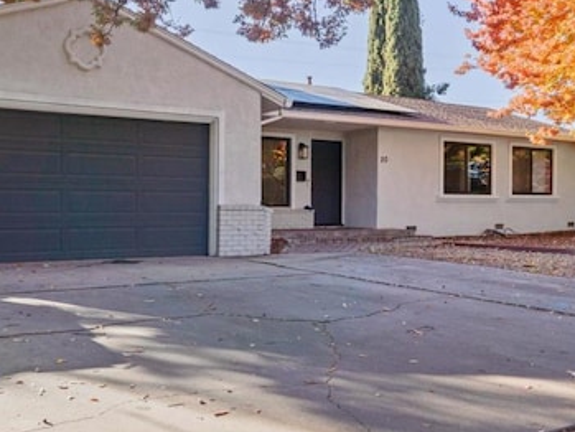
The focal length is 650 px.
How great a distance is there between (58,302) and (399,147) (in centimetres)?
1007

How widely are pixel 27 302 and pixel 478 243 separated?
10112mm

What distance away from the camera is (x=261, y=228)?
10.9 m

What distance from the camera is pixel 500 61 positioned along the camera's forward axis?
1532 centimetres

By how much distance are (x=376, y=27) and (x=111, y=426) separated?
2497 centimetres

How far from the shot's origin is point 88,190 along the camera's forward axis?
952 cm

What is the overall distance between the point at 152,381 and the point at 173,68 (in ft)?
23.3

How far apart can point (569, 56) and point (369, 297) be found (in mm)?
7294

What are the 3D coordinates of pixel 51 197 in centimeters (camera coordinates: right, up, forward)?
(-340, 27, 923)

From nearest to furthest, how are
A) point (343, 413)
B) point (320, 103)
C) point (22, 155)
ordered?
point (343, 413), point (22, 155), point (320, 103)

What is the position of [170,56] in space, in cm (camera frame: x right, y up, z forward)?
(-181, 246, 993)

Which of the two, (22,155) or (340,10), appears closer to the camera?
(340,10)

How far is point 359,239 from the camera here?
545 inches

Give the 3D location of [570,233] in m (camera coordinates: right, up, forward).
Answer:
(7.46, -0.45, 17.43)

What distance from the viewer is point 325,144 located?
49.2ft

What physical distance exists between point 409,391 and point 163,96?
286 inches

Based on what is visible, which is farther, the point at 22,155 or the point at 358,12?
the point at 22,155

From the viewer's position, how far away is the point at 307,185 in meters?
14.5

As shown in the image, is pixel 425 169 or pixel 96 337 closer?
pixel 96 337

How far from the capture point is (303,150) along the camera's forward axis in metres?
14.4

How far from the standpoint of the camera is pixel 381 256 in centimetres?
1094

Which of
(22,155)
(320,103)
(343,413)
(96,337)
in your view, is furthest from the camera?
(320,103)

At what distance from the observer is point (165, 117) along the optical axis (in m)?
10.0
